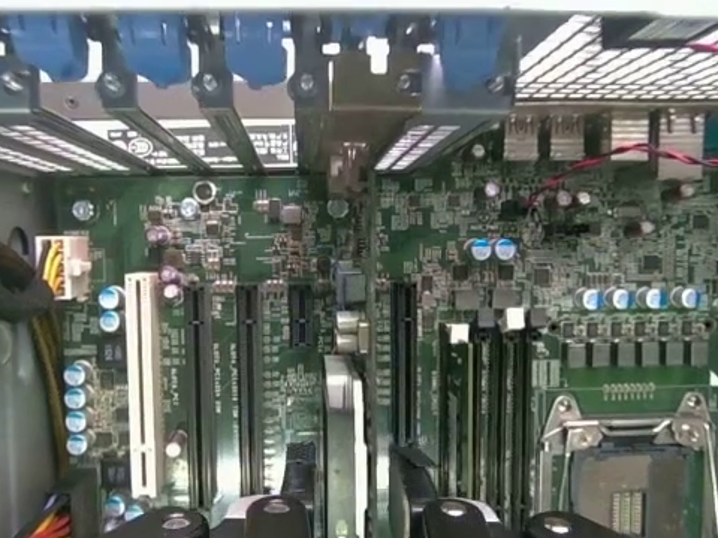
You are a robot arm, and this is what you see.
The distance from the camera to the gpu at column 344, row 499 is 16.6 centimetres.
Measured in 3D, the distance from pixel column 576, row 256 to the motherboard at column 298, row 290 is 11.4 centimetres.
The motherboard at column 298, row 290 has a depth from the camera of 23.3 centimetres.
Pixel column 8, row 499 sits deeper in the scene than pixel column 44, row 21, by 9.0 centimetres.
